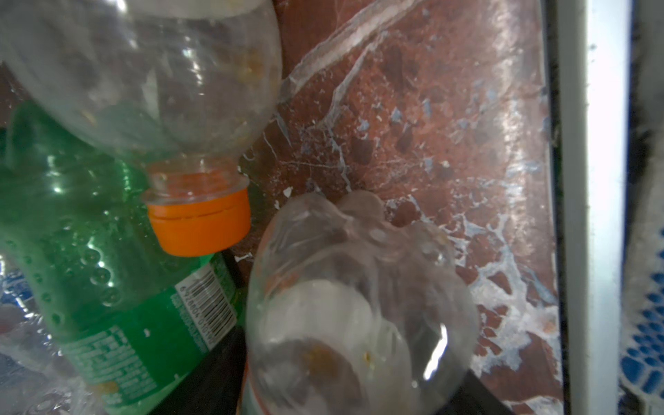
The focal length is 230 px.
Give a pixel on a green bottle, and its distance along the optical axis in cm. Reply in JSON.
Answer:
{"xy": [108, 287], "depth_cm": 8.2}

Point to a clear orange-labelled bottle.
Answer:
[359, 305]

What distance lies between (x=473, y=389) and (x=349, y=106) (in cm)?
9.0

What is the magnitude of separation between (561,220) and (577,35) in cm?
5.2

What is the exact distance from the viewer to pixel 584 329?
0.284 feet

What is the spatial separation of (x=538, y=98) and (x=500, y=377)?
109 millimetres

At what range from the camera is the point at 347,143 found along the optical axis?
0.091 metres

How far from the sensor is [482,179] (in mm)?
82

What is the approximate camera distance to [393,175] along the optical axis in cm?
9.0

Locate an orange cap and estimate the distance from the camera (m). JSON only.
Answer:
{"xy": [201, 223], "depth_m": 0.075}

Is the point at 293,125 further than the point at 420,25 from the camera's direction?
Yes

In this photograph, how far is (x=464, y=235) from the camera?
0.090 m

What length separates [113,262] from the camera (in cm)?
8.3

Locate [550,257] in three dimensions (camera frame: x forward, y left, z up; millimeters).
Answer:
(83, -79, -17)

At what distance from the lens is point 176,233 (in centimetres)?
7.4

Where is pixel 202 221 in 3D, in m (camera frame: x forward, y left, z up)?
(0.075, 0.041, -0.004)

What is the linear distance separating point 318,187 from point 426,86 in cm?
5.3

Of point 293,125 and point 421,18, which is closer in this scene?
point 421,18

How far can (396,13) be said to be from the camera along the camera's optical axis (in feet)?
0.243
